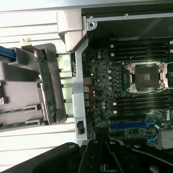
**Give the depth of pixel (70, 28) relative to the camera.**
20 centimeters

**For this image, determine the depth of the ram at (9, 125).**
36 centimeters

**Which is nearer to the camera, would you say: pixel (131, 33) or pixel (146, 135)?**
pixel (131, 33)

**So how far is the CPU socket at (146, 75) from pixel (70, 28)?**
23 centimeters

